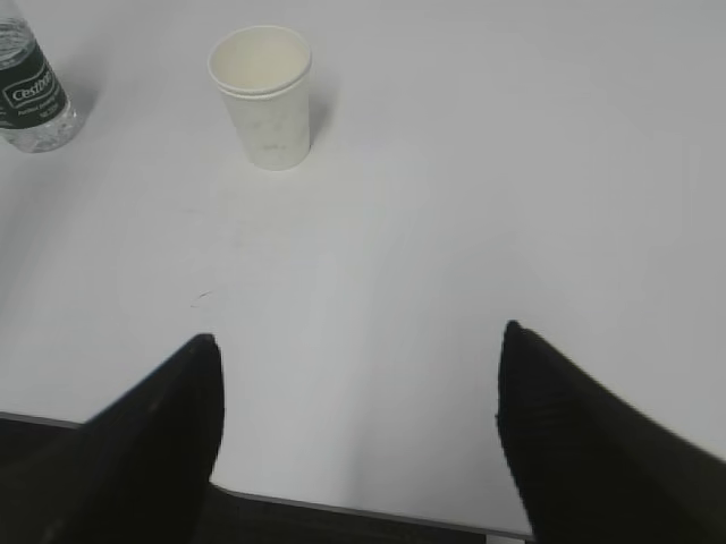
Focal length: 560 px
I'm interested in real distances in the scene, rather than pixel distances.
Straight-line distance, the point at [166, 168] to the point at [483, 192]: 25.5 cm.
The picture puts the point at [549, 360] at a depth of 9.8 cm.
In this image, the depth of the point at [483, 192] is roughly 43.3 cm.
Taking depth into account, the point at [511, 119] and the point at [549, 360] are 41.2 cm apart.
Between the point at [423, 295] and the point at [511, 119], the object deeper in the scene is the point at [511, 119].
